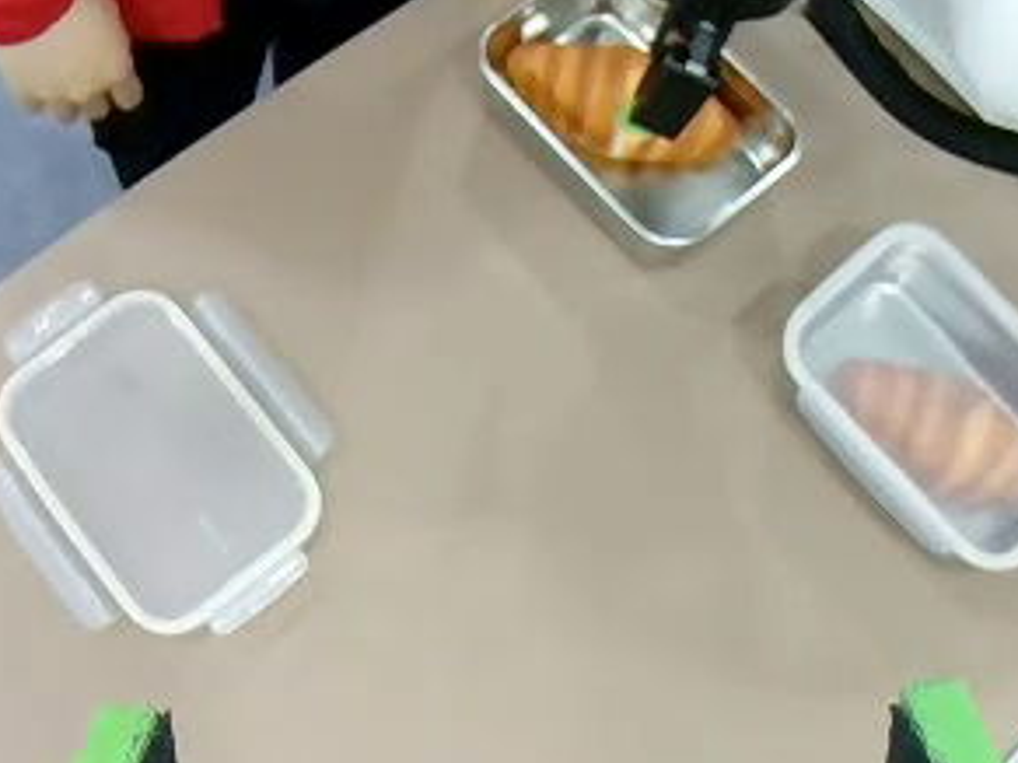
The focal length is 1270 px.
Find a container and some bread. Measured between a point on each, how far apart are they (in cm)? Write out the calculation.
Container: at (904, 302), depth ≈ 76.4 cm
Bread: at (578, 85), depth ≈ 75.9 cm
Offset in the image plane ≈ 24.1 cm
Depth offset = 76.4 - 75.9 = 0.5 cm
Distance = sqrt(offset in the image plane^2 + depth offset^2) = sqrt(24.1^2 + 0.5^2) = 24.1 cm
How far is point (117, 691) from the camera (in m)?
0.663
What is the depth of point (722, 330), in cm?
75.5
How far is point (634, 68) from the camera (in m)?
0.762
